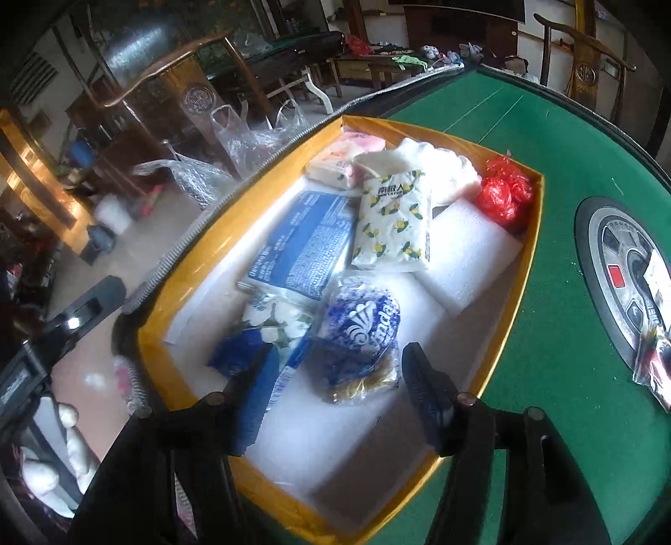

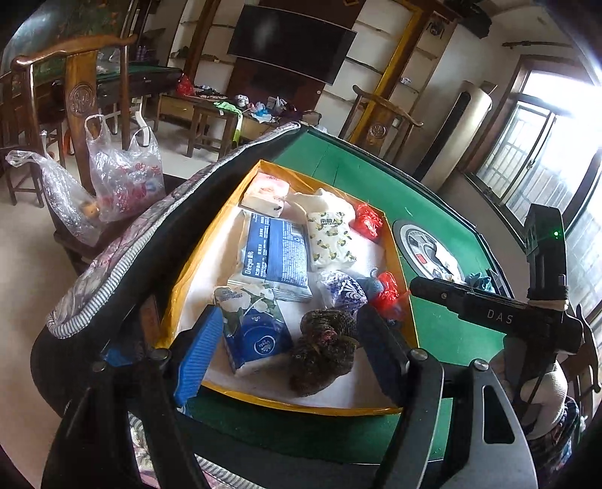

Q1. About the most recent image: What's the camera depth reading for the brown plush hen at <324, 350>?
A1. 156 mm

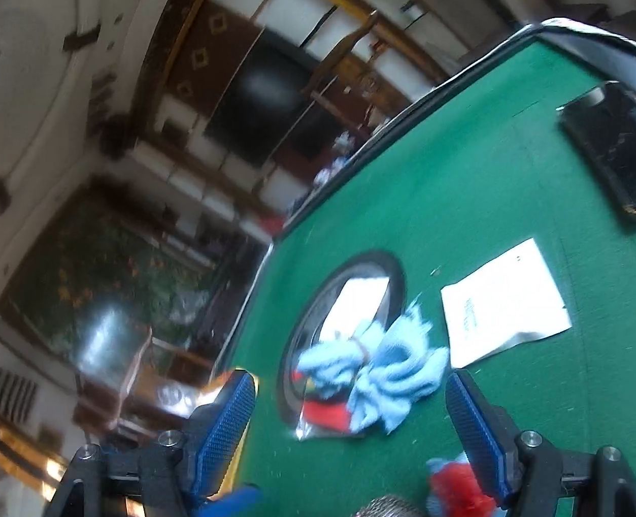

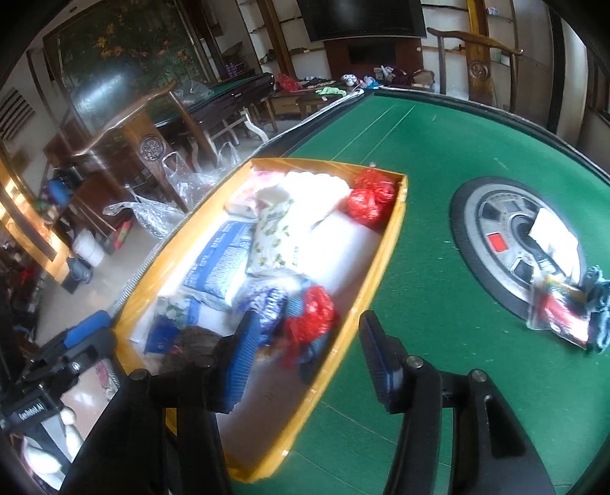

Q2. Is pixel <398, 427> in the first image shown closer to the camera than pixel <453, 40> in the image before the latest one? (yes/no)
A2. yes

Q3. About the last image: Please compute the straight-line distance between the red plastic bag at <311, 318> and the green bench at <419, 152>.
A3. 314 mm

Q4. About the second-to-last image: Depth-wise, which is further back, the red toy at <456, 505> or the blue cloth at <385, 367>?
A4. the blue cloth

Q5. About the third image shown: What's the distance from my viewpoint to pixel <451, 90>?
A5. 449 mm

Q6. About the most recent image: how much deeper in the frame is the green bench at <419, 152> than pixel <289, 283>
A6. 118 mm

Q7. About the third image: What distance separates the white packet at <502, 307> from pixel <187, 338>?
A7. 2061 mm

